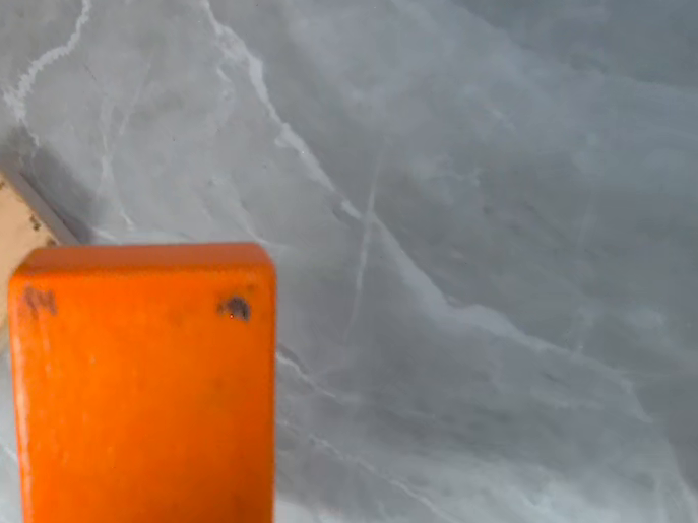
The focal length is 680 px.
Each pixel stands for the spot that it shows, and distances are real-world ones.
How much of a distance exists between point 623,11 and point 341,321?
0.276 feet

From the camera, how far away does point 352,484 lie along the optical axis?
158 millimetres

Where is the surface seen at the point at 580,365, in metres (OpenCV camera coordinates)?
(0.045, 0.020, 0.159)

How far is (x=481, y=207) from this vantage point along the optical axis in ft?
0.53

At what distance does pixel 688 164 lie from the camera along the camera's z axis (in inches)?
6.38

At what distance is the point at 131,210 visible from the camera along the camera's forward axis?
161 mm

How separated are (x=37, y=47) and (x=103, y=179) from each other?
0.04 meters

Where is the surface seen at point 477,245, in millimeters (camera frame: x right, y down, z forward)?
(25, -3, 161)

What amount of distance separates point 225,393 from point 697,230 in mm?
116

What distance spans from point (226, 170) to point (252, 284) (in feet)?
0.29

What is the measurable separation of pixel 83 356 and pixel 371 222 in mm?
94

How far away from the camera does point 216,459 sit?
0.08 metres

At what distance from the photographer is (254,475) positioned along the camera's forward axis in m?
0.08

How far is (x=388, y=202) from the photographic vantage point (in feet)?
0.53

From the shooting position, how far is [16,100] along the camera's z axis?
0.532ft

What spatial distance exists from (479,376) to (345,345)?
0.03 meters

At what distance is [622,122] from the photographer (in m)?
0.16

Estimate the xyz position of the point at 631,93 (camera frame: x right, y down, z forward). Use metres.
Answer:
(0.055, -0.032, 0.163)
